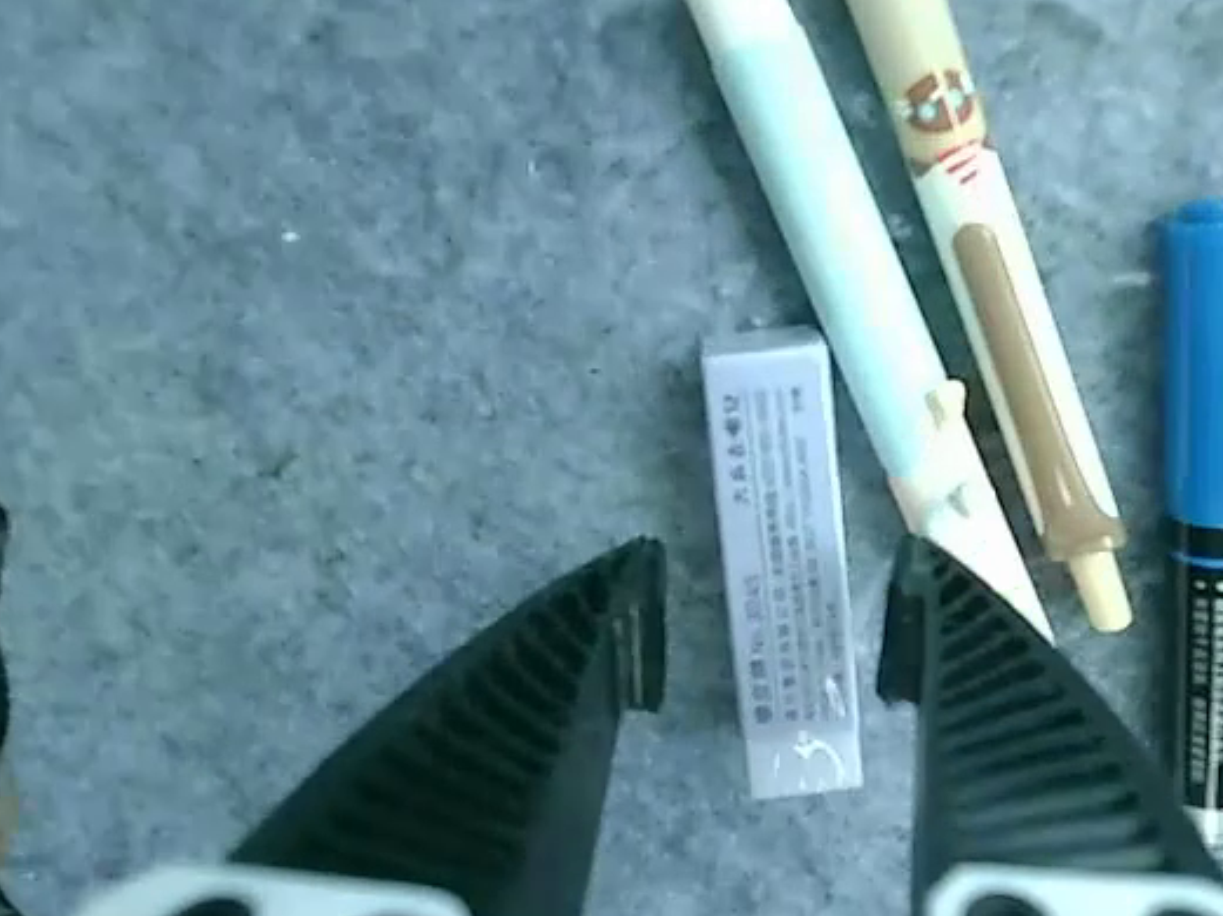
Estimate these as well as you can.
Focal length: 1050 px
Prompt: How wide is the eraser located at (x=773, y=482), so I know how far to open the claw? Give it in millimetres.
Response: About 15 millimetres.

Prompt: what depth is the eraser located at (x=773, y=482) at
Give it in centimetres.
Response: About 13.2 centimetres.

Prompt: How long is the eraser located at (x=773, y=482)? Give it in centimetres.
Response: About 6.0 centimetres.

